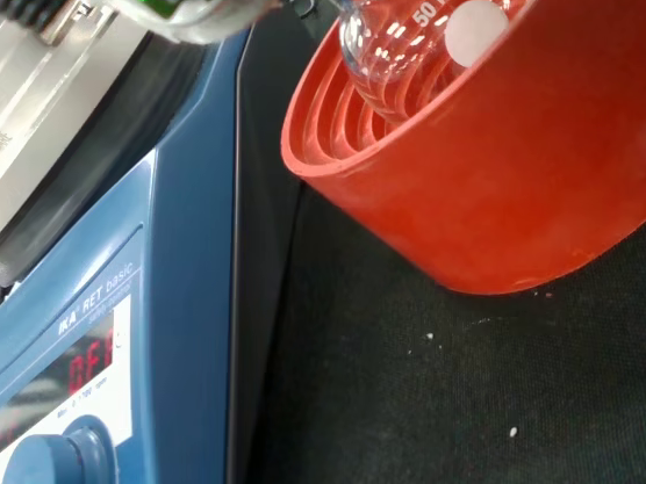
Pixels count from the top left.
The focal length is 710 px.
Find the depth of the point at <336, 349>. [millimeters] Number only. 195
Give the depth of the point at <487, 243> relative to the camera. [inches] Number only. 5.7
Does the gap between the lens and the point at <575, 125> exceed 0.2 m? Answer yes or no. no
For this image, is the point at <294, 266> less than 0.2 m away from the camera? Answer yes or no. no
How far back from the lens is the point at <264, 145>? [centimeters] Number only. 25.8
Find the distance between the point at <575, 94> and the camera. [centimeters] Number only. 12.3
